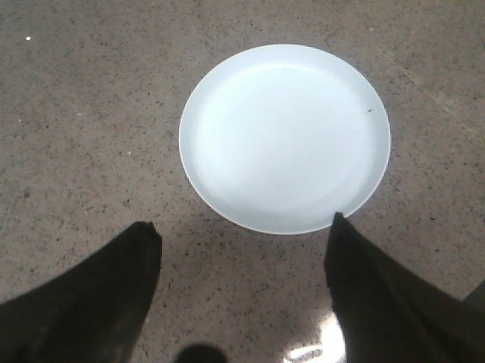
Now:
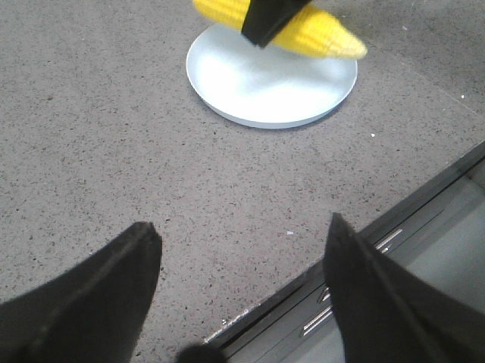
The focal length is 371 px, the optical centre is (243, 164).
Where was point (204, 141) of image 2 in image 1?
[210, 248]
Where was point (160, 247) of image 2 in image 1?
on the gripper
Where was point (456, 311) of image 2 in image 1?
on the gripper
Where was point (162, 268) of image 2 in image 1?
out of view
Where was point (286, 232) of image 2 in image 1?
out of view
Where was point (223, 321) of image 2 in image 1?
out of view
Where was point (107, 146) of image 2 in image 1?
hidden
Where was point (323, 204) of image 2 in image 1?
hidden
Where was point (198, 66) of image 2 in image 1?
[193, 139]
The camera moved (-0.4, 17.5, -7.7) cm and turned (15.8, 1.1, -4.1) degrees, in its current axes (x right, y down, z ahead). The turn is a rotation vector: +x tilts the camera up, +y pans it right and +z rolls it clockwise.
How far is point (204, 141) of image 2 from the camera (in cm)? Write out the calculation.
In image 1: (210, 248)
Lens distortion: small
With the camera's turn undone = (210, 248) rotated by (-15.8, -1.1, 4.1) degrees = (188, 363)
Parallax in y = 363 - 141 = 222 px
Pixels from centre = 363 - 164 = 199 px
Depth = (focal length * move down - pixels from centre * move ahead) / parallax = (371 * 17.5 - 199 * (-7.7)) / 222 = (6492.5 - (-1532.3)) / 222 = 8024.8 / 222 = 36.1 cm
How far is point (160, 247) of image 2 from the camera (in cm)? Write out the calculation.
In image 1: it moves with the camera, so can't triangulate
Depth by eye ~ 11.6 cm
